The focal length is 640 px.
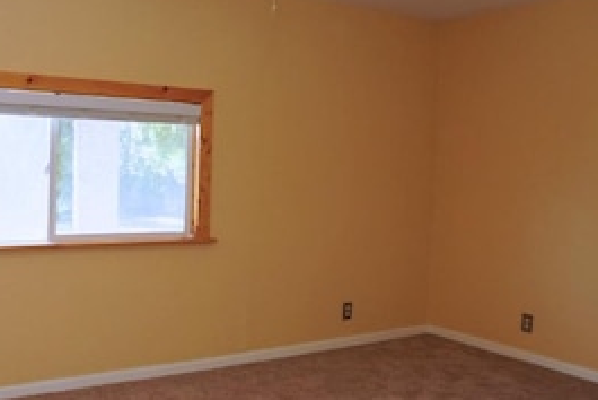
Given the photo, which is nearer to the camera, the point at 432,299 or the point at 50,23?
the point at 50,23

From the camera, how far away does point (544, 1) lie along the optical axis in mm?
4311

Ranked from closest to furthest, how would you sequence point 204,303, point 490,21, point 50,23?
point 50,23
point 204,303
point 490,21

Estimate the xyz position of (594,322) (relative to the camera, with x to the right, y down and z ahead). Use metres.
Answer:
(1.80, 0.75, 4.12)

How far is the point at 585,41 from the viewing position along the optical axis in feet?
13.5

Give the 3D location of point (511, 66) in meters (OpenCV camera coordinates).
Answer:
(1.45, -0.93, 4.54)

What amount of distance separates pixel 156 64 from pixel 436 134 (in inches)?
92.8

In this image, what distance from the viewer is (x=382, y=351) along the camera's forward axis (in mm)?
4548

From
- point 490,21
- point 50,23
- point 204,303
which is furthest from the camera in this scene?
point 490,21

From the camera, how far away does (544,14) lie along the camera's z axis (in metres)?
4.33

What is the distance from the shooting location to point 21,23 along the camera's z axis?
321 centimetres

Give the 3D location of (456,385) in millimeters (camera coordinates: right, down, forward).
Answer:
(919, 1095, 3901)

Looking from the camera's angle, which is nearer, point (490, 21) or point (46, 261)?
point (46, 261)

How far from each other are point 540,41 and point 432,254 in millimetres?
1735

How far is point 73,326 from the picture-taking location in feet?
11.4

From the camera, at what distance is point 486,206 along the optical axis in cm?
473

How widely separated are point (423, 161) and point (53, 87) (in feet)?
9.31

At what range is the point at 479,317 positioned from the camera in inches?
188

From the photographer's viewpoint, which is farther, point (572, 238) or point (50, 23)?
point (572, 238)

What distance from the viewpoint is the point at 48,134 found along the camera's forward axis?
3363mm

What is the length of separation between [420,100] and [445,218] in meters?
0.92

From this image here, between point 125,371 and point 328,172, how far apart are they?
1.89 meters

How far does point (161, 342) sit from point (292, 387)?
82 cm
